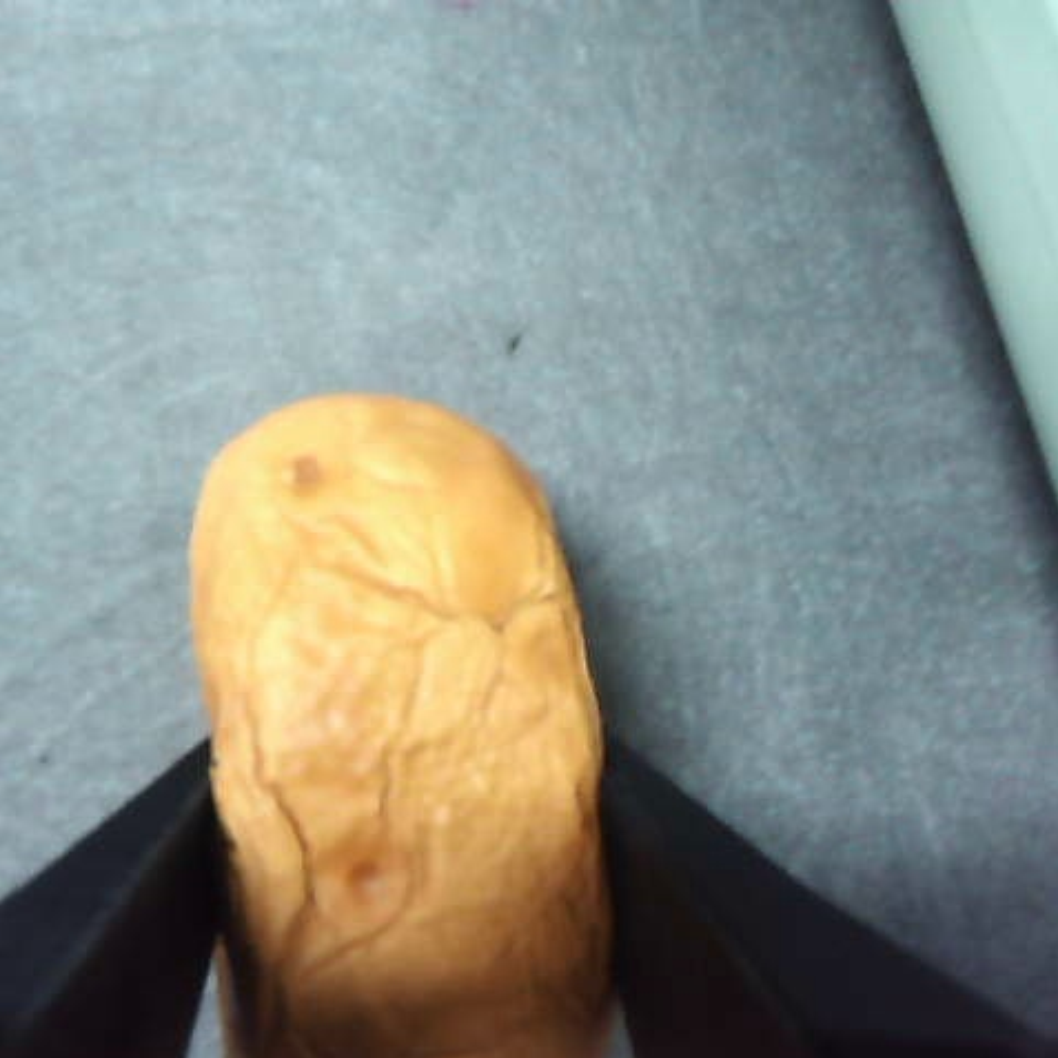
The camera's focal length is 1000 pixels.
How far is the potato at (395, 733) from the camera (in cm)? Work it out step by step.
Actual span ~ 4.1 cm
Edge pixels: (212, 748), (599, 718)
Apparent span = sqrt((599 - 212)**2 + (748 - 718)**2) = 388 px
Depth = focal length * actual span / apparent span = 1000 * 4.1 / 388 = 10.6 cm
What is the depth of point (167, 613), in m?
0.155
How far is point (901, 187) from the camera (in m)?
0.177
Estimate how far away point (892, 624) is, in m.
0.157
